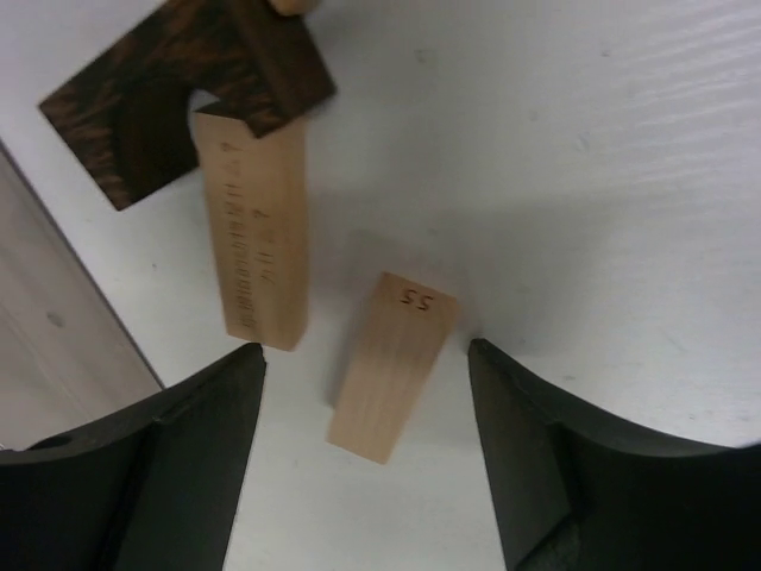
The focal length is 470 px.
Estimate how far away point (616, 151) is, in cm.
10.7
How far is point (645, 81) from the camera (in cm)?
9.8
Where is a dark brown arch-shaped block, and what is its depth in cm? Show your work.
Position in the image: (120, 113)
Edge pixels: (72, 150), (300, 20)
Size in pixels = √((300 − 72)² + (150 − 20)²) = 262 px
True size ≈ 6.3 cm
Depth = focal length × true size ÷ size in pixels = 470 × 6.3 ÷ 262 = 11.3 cm
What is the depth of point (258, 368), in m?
0.140
